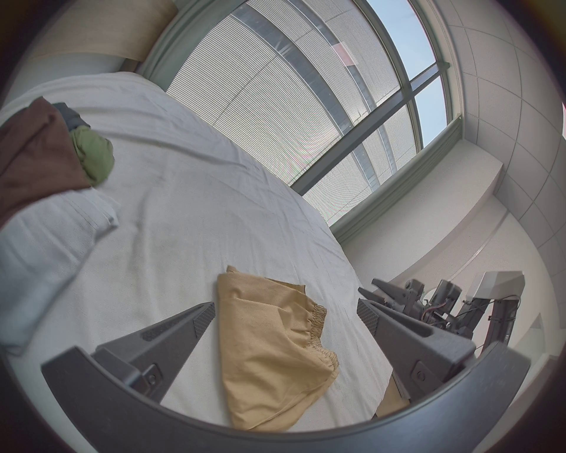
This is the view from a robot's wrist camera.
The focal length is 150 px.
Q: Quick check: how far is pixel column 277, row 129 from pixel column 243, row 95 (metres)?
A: 0.357 m
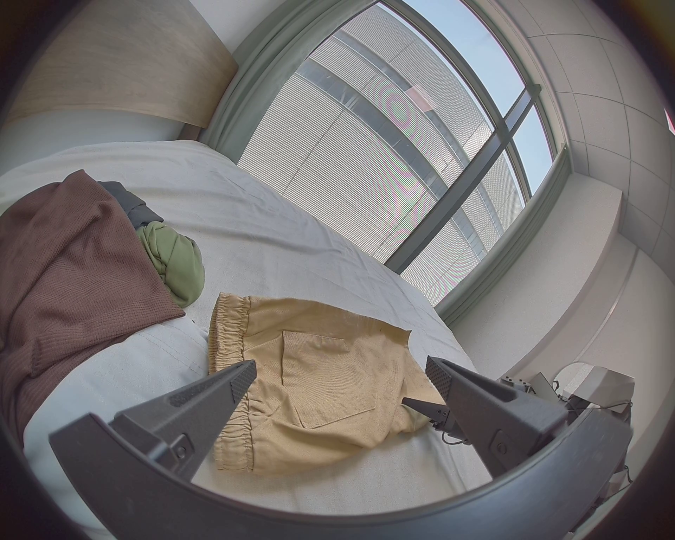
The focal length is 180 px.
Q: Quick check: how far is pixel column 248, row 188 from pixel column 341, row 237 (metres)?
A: 0.591 m
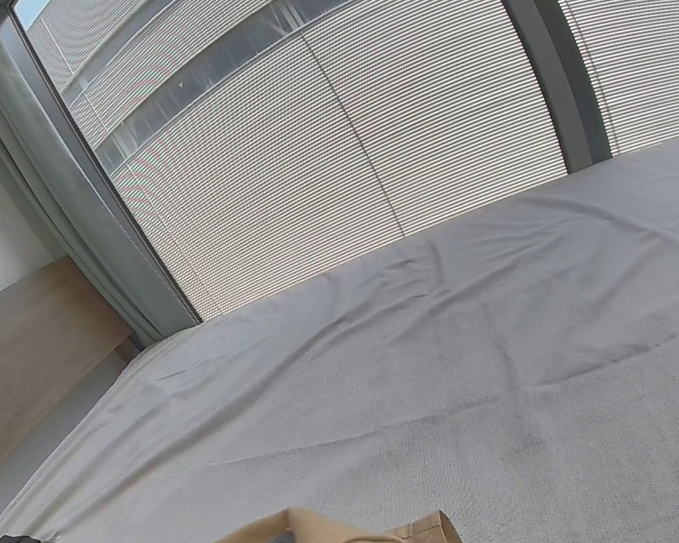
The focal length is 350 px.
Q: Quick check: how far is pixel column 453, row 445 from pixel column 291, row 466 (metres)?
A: 0.169 m
